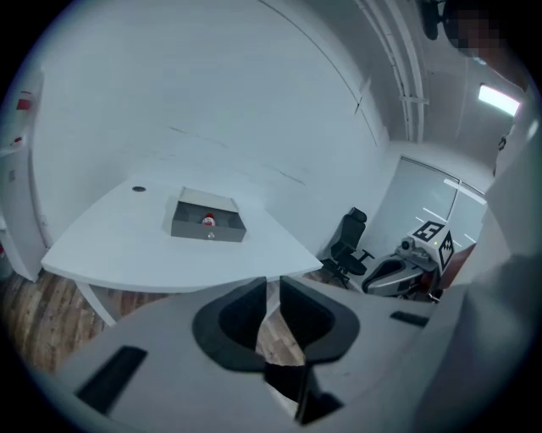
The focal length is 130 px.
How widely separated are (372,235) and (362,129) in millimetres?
1563

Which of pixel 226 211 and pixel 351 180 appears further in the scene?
pixel 351 180

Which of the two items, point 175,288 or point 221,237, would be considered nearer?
point 175,288

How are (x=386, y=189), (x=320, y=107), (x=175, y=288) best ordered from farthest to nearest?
(x=386, y=189) > (x=320, y=107) > (x=175, y=288)

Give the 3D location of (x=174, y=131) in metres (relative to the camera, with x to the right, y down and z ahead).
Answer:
(-0.454, -0.394, 0.443)

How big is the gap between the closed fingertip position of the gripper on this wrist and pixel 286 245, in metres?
0.444

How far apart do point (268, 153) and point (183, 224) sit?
641mm

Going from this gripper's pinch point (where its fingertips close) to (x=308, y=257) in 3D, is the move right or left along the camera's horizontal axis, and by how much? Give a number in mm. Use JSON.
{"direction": "right", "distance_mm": 148}

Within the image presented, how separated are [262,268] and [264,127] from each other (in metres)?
0.730

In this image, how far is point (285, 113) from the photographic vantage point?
66.2 cm

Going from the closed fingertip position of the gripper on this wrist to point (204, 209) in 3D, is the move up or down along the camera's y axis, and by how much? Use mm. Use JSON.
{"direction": "up", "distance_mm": 76}

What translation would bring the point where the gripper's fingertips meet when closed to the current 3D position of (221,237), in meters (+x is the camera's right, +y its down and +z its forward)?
(-0.163, 0.012, 0.259)

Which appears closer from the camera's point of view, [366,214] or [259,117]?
[259,117]

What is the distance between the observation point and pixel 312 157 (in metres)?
0.924

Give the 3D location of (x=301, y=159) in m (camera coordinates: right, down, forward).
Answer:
(0.217, -0.418, 0.884)

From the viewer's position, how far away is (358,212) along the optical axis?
5.621ft

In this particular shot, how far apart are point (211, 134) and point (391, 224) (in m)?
2.389

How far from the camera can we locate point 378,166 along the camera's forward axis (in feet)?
5.078

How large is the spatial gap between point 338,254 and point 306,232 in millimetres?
635

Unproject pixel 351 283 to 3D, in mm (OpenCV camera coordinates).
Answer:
(1323, 1137, 1780)

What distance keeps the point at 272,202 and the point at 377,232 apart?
185.9cm

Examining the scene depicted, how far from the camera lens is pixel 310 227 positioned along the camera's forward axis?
4.474 ft

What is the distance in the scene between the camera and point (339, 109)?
2.675 feet

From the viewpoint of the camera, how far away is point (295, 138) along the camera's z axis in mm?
779

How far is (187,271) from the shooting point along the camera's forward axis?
0.227m

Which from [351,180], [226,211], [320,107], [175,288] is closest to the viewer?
[175,288]

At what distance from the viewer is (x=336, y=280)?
5.705ft
